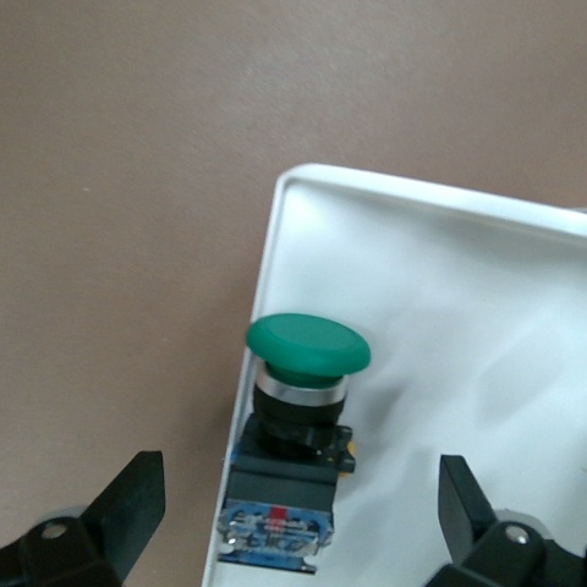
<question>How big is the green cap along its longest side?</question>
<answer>4.0 centimeters</answer>
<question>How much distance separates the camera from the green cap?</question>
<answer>14.9 centimeters</answer>
